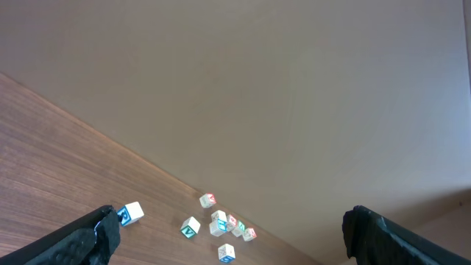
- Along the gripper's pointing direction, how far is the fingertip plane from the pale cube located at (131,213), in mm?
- 249 millimeters
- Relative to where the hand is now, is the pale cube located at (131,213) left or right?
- Left
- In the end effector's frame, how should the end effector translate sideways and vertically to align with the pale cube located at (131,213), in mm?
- 189 millimeters left; 246 millimeters down
